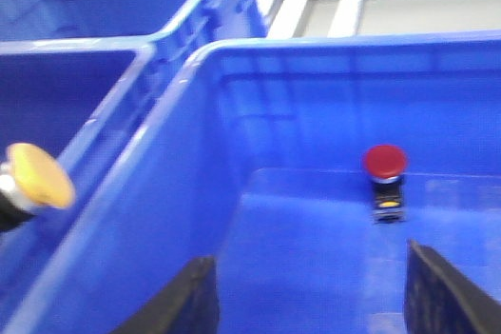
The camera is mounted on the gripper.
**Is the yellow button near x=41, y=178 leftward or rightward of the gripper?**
left

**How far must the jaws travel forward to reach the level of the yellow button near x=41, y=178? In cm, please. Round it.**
13 cm

